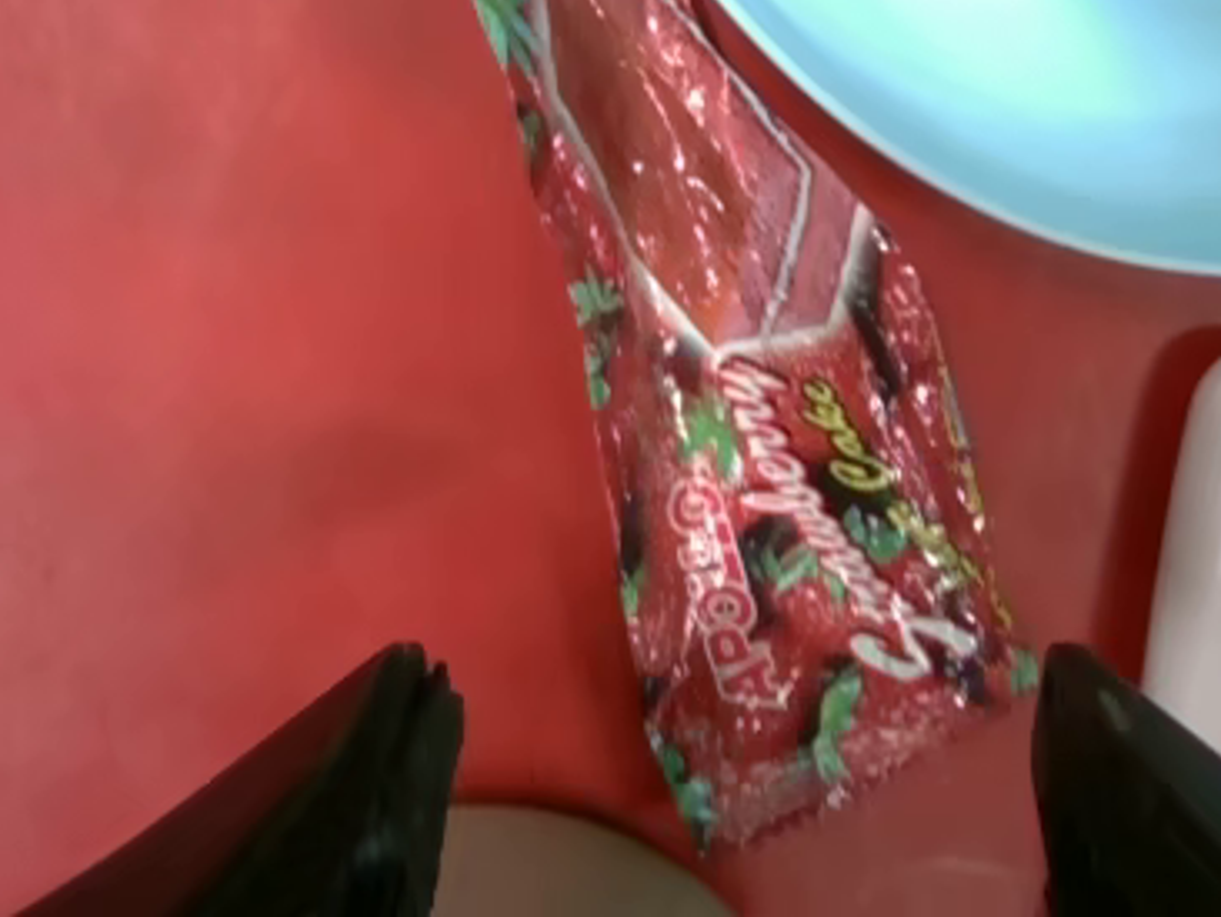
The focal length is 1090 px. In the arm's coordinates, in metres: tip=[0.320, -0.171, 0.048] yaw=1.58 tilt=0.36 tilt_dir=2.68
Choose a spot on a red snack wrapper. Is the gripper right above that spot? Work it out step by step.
Red snack wrapper: at (745, 435)
Going straight down, the gripper lands at: (672, 524)
Gap right in the image ~ 0.009 m
Gap up in the image ~ 0.012 m
Image right, in the arm's axes = (cos(yaw), sin(yaw)) = (cos(1.58), sin(1.58)) = (-0.009, 1.000)
Image up, in the arm's axes = (-sin(yaw), cos(yaw)) = (-1.000, -0.009)
Move = gap right * image right + gap up * image up = 0.009 * (-0.009, 1.000) + 0.012 * (-1.000, -0.009) = (-0.012, 0.009) m
Goal = tip + move = (0.320, -0.171) + (-0.012, 0.009) = (0.308, -0.162) m
Distance to move = sqrt((-0.012)**2 + 0.009**2) = 0.015 m
Lined up (within 0.02 m)? 0.015 < 0.02, so yes
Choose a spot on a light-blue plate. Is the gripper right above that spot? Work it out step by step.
Light-blue plate: at (1079, 35)
Going straight down, the gripper lands at: (672, 524)
Gap right in the image ~ 0.055 m
Gap up in the image ~ 0.066 m
Image right, in the arm's axes = (cos(yaw), sin(yaw)) = (cos(1.58), sin(1.58)) = (-0.009, 1.000)
Image up, in the arm's axes = (-sin(yaw), cos(yaw)) = (-1.000, -0.009)
Move = gap right * image right + gap up * image up = 0.055 * (-0.009, 1.000) + 0.066 * (-1.000, -0.009) = (-0.066, 0.054) m
Goal = tip + move = (0.320, -0.171) + (-0.066, 0.054) = (0.254, -0.117) m
Distance to move = sqrt((-0.066)**2 + 0.054**2) = 0.085 m
Lined up (within 0.02 m)? 0.085 >= 0.02, so no
